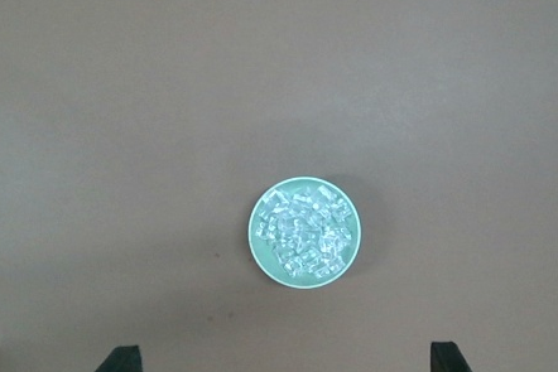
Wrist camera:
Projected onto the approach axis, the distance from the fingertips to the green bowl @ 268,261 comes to 426 mm.
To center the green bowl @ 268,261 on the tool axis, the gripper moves 48 mm to the left and 96 mm down.
